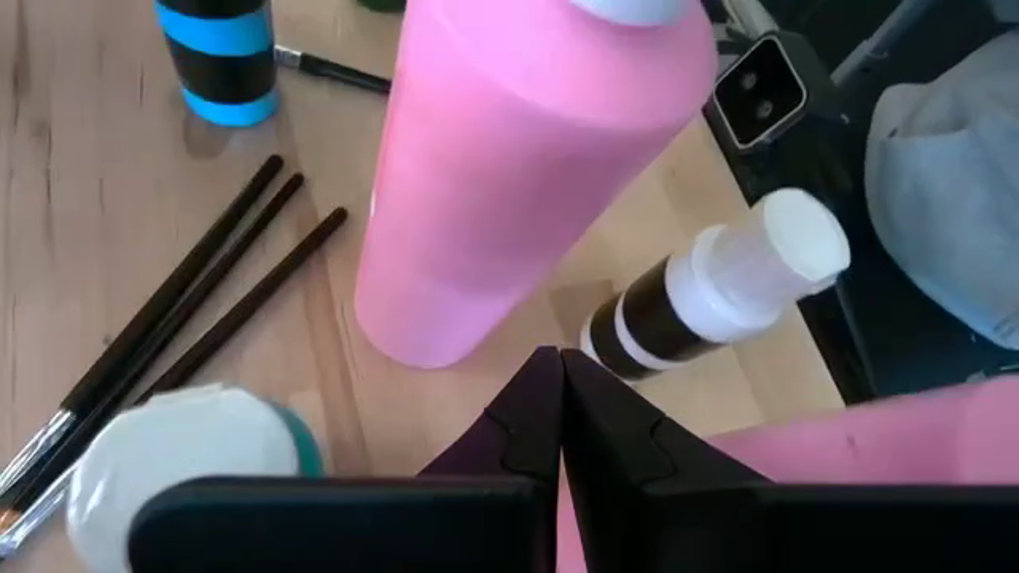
With x set to the white cap at (780, 252)'s center column, would img[:, x:] contain the pink bottle at (550, 88)'s center?
(A) no
(B) yes
A
Making a collage where they overlap and the real depth order is kept, which of the pink bottle at (550, 88) or the white cap at (780, 252) goes in front?
(A) the white cap
(B) the pink bottle
B
If the pink bottle at (550, 88) and the white cap at (780, 252) were lined up directly in front of the lens without changing how far each is from it, which would stay fully visible, the white cap at (780, 252) or the pink bottle at (550, 88)?
(A) the pink bottle
(B) the white cap
A
If the white cap at (780, 252) slid steadily leftward across the picture while the pink bottle at (550, 88) stayed put, would their side-to-side gap shrink at first?
(A) yes
(B) no
A
With image rows numbered from the top starting at zero, is the row number of the pink bottle at (550, 88) larger than that of the white cap at (780, 252)?
(A) yes
(B) no
B
